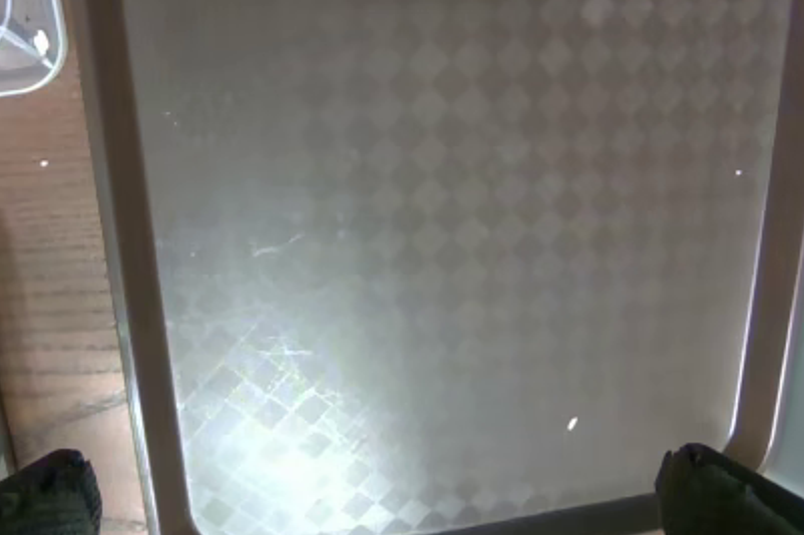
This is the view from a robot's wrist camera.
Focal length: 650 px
how far r the fingers from the brown tray at (452, 97)
Tell me briefly.
The gap is 189 mm.
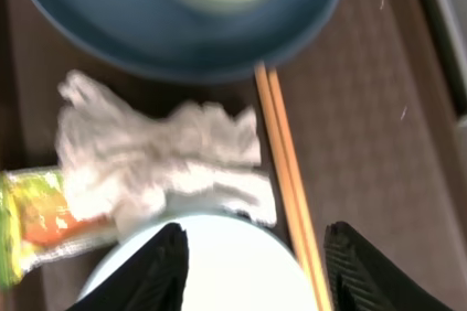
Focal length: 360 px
how far r the fingers from the snack wrapper at (38, 235)
Tell me briefly.
The gap is 152 mm.
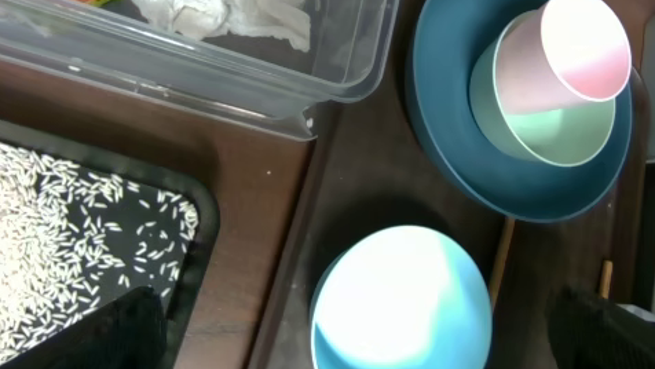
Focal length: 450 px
how far r the fingers from the pale blue-white bowl at (402, 320)
Tell me briefly.
The gap is 232 mm.
